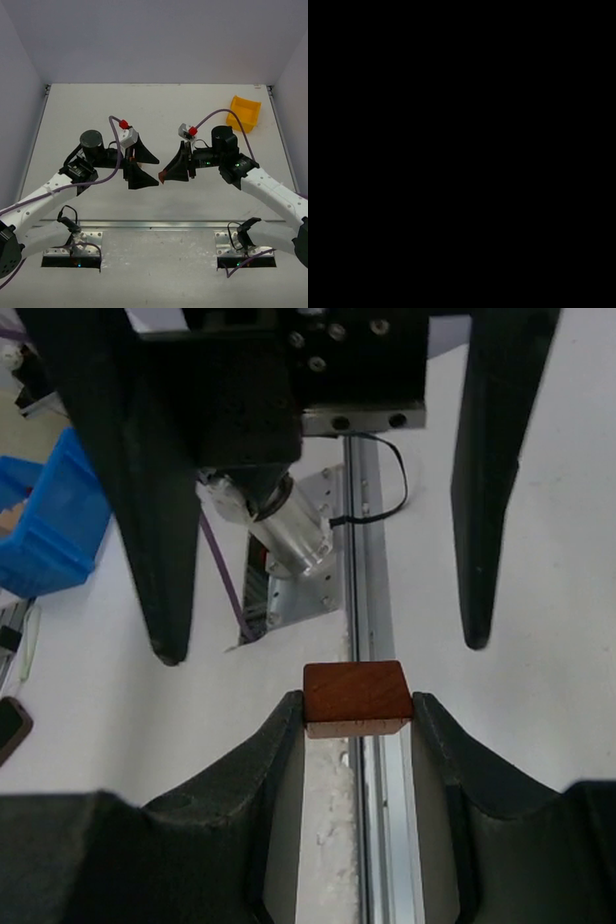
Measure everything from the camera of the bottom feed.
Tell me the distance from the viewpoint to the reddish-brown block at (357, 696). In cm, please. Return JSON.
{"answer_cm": 14.6}
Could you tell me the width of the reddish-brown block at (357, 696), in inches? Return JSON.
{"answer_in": 1.2}
